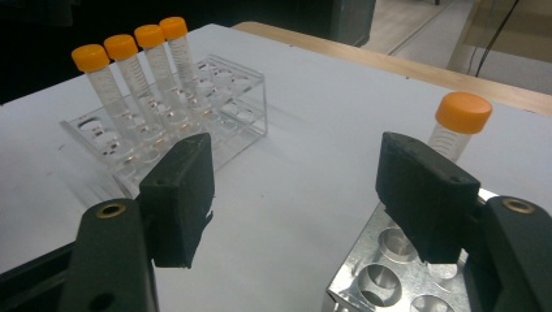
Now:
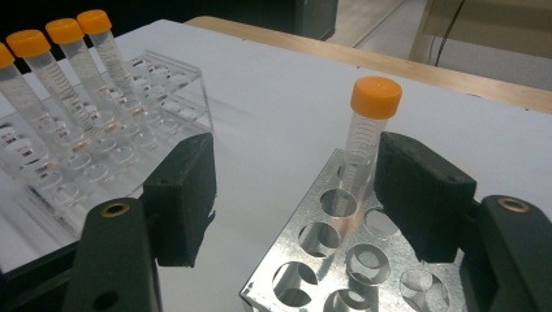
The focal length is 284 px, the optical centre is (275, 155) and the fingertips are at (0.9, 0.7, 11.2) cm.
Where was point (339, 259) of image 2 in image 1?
[419, 266]
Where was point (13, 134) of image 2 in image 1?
[101, 128]
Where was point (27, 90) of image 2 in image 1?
[114, 88]
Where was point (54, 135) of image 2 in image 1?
[134, 131]
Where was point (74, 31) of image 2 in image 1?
[157, 36]
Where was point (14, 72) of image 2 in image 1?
[107, 72]
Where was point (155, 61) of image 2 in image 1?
[219, 65]
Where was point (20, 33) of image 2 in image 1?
[114, 37]
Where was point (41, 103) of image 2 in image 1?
[123, 100]
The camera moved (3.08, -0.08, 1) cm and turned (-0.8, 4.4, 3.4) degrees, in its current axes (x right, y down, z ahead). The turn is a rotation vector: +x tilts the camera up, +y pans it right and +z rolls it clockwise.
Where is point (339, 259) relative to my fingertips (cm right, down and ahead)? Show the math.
Match in image 1: (419, 266)
Lens distortion: small
Without the rotation = (419, 266) rotated by (0.8, -4.4, -3.4) degrees = (398, 250)
Disparity in x = 398 − 339 = 59 px
Pixels from centre = 398 − 275 = 123 px
Depth = (focal length × move right − pixels from centre × move ahead) ÷ disparity = (284 × 3.08 − 123 × 1) ÷ 59 = (874.72 − 123) ÷ 59 = 751.72 ÷ 59 = 12.7 cm
Right of the camera = (x − centre x) × depth ÷ focal length = (339 − 275) × 12.7 ÷ 284 = 2.9 cm
Down from the camera = (y − centre y) × depth ÷ focal length = (259 − 155) × 12.7 ÷ 284 = 4.7 cm
Offset = (right, down, depth) − fingertips = (2.9, 4.7, 12.7) − (0.9, 0.7, 11.2) = (2.0, 4.0, 1.5) cm
Between the fingers? no
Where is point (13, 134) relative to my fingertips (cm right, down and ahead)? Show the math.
Match in image 1: (101, 128)
Lens distortion: small
Without the rotation = (101, 128) rotated by (0.8, -4.4, -3.4) degrees = (68, 134)
Disparity in x = 68 − 13 = 55 px
Pixels from centre = 68 − 275 = -207 px
Depth = (focal length × move right − pixels from centre × move ahead) ÷ disparity = (284 × 3.08 − (-207) × 1) ÷ 55 = (874.72 − (-207)) ÷ 55 = 1081.72 ÷ 55 = 19.7 cm
Right of the camera ≈ -18.4 cm
Down from the camera ≈ -1.5 cm
Offset = (right, down, depth) − fingertips = (-18.4, -1.5, 19.7) − (0.9, 0.7, 11.2) = (-19.3, -2.2, 8.5) cm
Between the fingers? no
